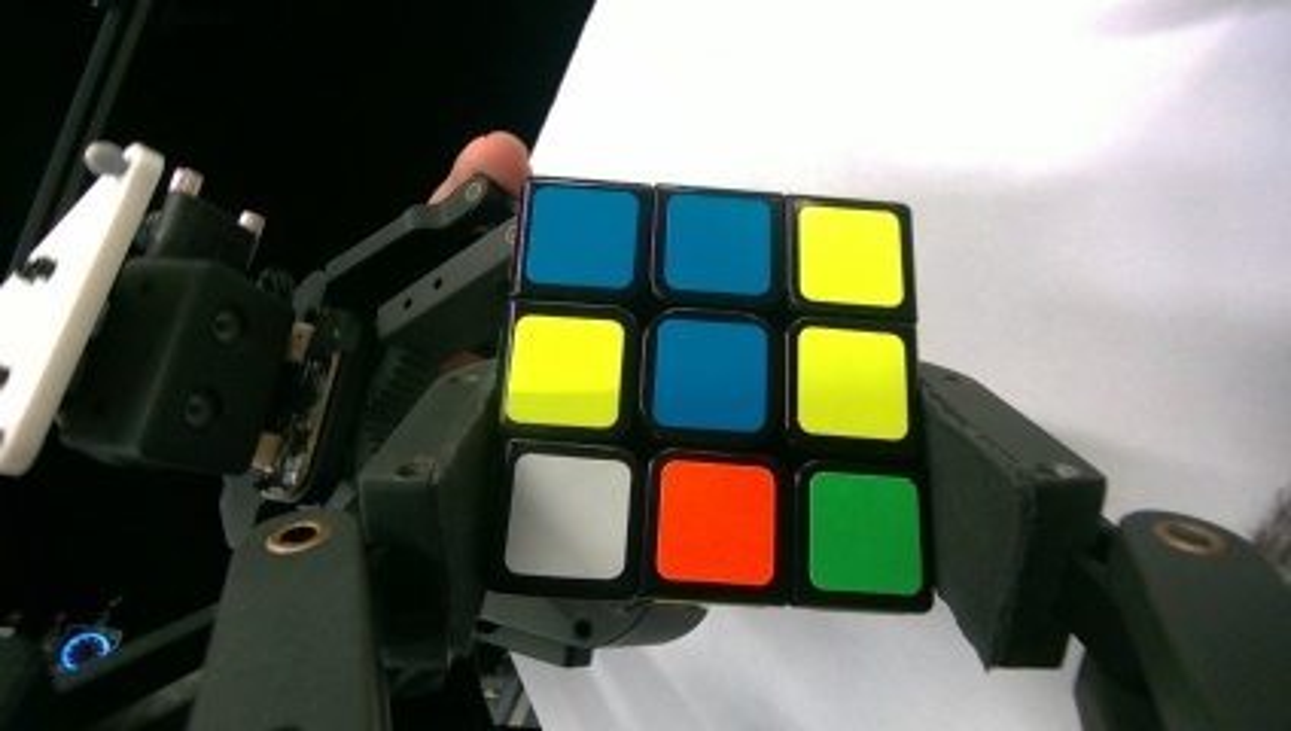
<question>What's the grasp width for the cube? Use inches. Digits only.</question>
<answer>2</answer>
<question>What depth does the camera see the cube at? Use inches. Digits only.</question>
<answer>3</answer>
